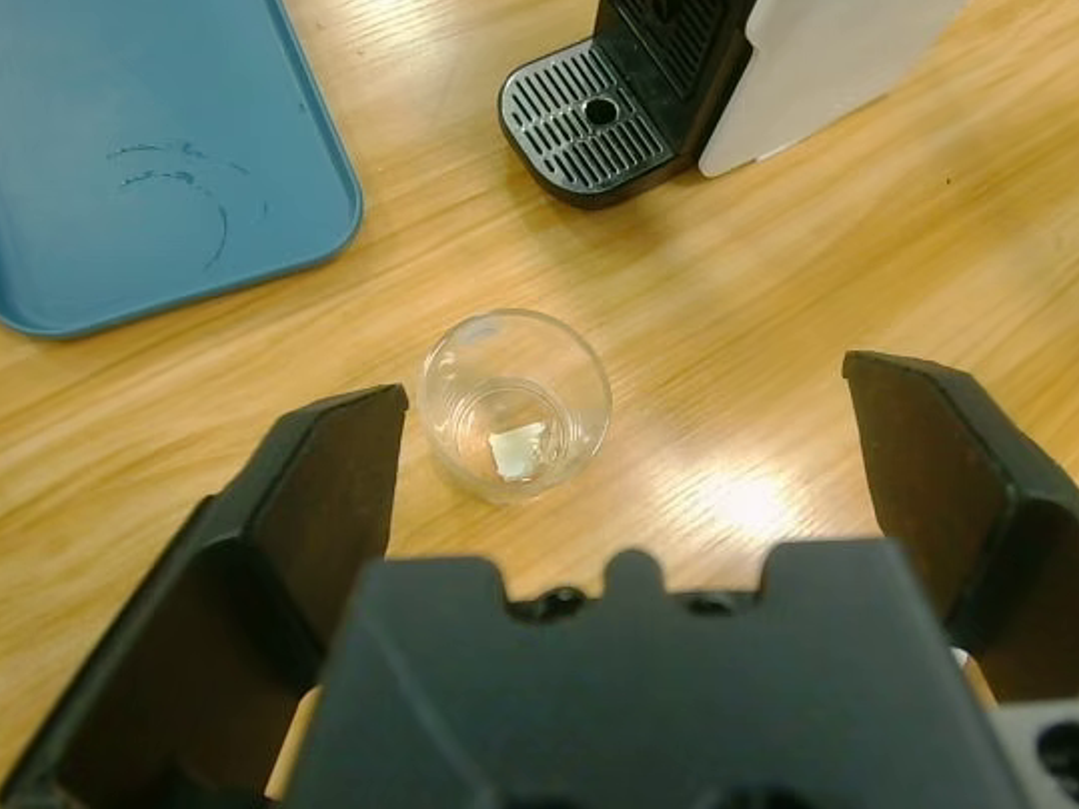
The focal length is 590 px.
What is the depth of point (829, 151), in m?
0.39
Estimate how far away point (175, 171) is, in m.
0.29
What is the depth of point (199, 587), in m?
0.07
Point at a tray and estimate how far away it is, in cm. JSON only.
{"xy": [155, 163], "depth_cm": 29.0}
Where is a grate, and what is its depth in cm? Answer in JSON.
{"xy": [577, 123], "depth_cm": 32.1}
